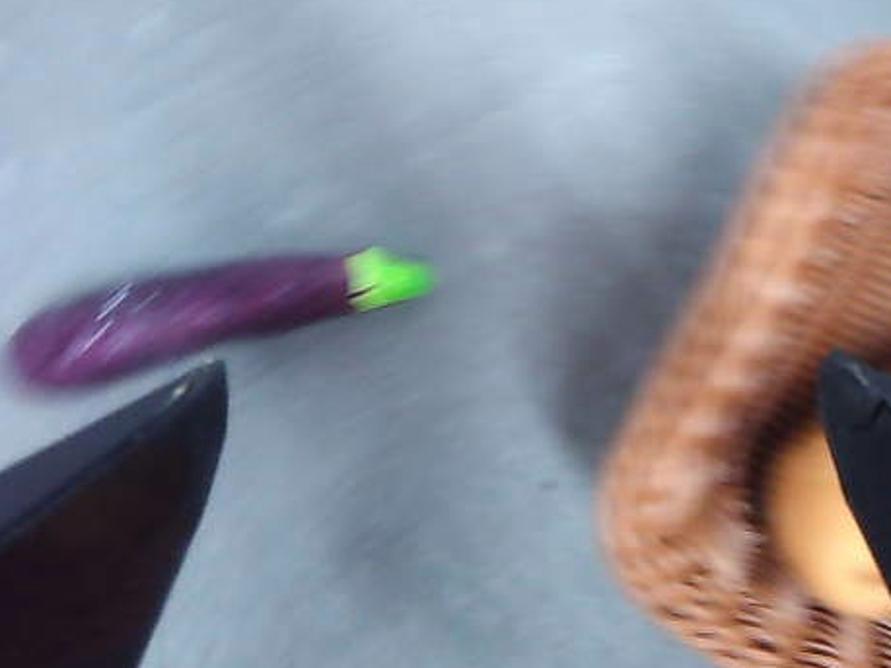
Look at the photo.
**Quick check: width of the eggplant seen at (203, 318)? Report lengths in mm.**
~32 mm

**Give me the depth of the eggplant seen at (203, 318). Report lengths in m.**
~0.365 m

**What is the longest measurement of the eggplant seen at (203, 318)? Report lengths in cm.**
~16.0 cm

